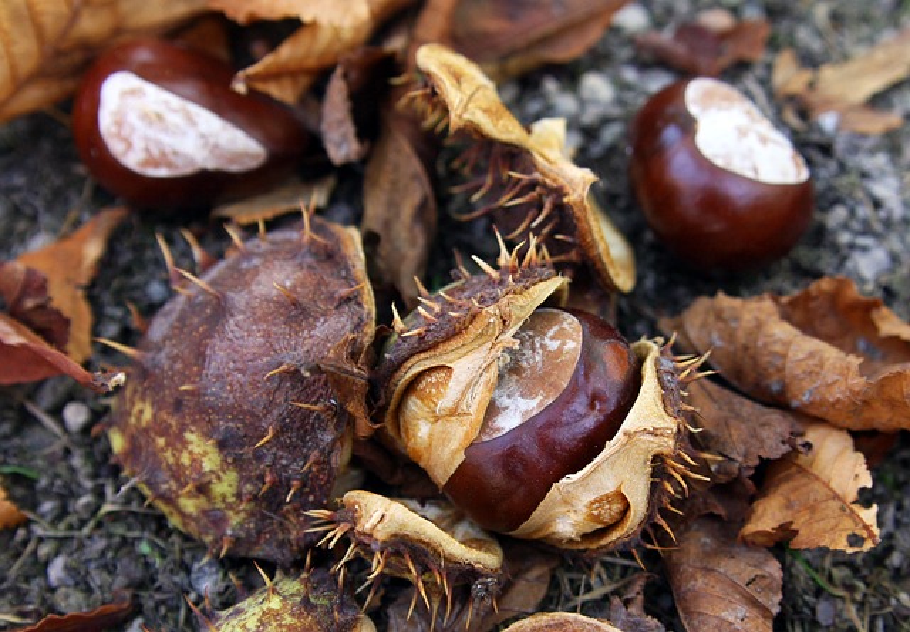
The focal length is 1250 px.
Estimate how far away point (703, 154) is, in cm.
20.3
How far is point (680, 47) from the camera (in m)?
0.240
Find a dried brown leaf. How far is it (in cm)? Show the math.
Position in the image: (400, 204)
Endpoints: (400, 113), (407, 305)
Size in the image = √((407 − 400)² + (305 − 113)²) = 192 px
Actual size ≈ 3.2 cm
Depth = focal length × actual size ÷ size in the image = 1250 × 3.2 ÷ 192 = 20.8 cm
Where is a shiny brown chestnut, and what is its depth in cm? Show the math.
Position in the image: (178, 127)
Endpoints: (73, 101), (297, 158)
Size in the image = √((297 − 73)² + (158 − 101)²) = 231 px
Actual size ≈ 3.8 cm
Depth = focal length × actual size ÷ size in the image = 1250 × 3.8 ÷ 231 = 20.6 cm
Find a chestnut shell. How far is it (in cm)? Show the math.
Position in the image: (252, 392)
Endpoints: (192, 534), (320, 221)
Size in the image = √((320 − 192)² + (534 − 221)²) = 338 px
Actual size ≈ 4.9 cm
Depth = focal length × actual size ÷ size in the image = 1250 × 4.9 ÷ 338 = 18.1 cm
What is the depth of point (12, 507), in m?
0.193
